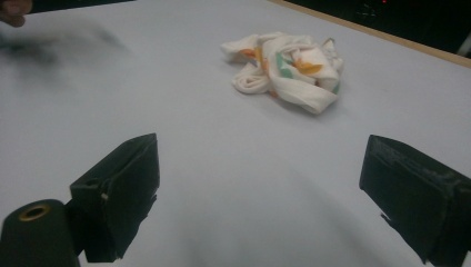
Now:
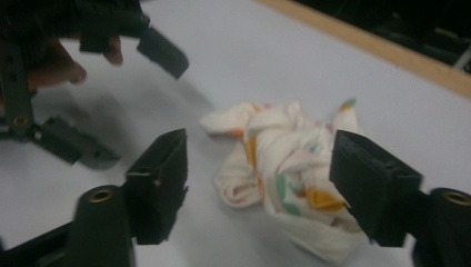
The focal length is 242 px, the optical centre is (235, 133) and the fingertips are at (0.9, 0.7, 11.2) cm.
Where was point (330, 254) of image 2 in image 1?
[313, 101]
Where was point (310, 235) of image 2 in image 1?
[299, 89]
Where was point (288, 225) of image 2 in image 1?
[283, 83]
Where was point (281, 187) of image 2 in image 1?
[279, 60]
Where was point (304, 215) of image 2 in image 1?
[295, 77]
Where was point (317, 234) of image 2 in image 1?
[303, 88]
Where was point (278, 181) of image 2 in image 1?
[277, 57]
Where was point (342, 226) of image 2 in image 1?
[321, 86]
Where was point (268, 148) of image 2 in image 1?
[271, 43]
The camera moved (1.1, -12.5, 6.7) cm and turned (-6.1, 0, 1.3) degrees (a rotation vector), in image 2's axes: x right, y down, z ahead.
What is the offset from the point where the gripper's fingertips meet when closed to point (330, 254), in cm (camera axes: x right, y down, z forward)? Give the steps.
Same point in image 1: (313, 101)
Lens distortion: small
Corrected for the turn = (313, 101) rotated by (6.1, 0, -1.3) degrees = (314, 72)
Shift in y = 72 - 254 = -182 px
Pixels from centre = 72 - 133 = -61 px
Depth = (focal length * move down - pixels from centre * move ahead) / shift = (242 * (-12.5) - (-61) * 6.7) / (-182) = (-3025 - (-408.7)) / (-182) = -2616.3 / (-182) = 14.4 cm
Right of the camera = (x - centre x) * depth / focal length = (330 - 235) * 14.4 / 242 = 5.7 cm
Down from the camera = (y - centre y) * depth / focal length = (254 - 133) * 14.4 / 242 = 7.2 cm
From the fingertips = (right, down, depth) - fingertips = (5.7, 7.2, 14.4) - (0.9, 0.7, 11.2) = (4.8, 6.5, 3.2) cm
Between the fingers? no
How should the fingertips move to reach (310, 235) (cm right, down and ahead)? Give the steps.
Same point in image 1: (299, 89)
Lens distortion: small
Corrected for the turn = (299, 89) rotated by (6.1, 0, -1.3) degrees = (299, 60)
Shift in y = 60 - 235 = -175 px
Pixels from centre = 60 - 133 = -73 px
Depth = (focal length * move down - pixels from centre * move ahead) / shift = (242 * (-12.5) - (-73) * 6.7) / (-175) = (-3025 - (-489.1)) / (-175) = -2535.9 / (-175) = 14.5 cm
Right of the camera = (x - centre x) * depth / focal length = (310 - 235) * 14.5 / 242 = 4.5 cm
Down from the camera = (y - centre y) * depth / focal length = (235 - 133) * 14.5 / 242 = 6.1 cm
From the fingertips = (right, down, depth) - fingertips = (4.5, 6.1, 14.5) - (0.9, 0.7, 11.2) = (3.6, 5.4, 3.3) cm
Between the fingers? no
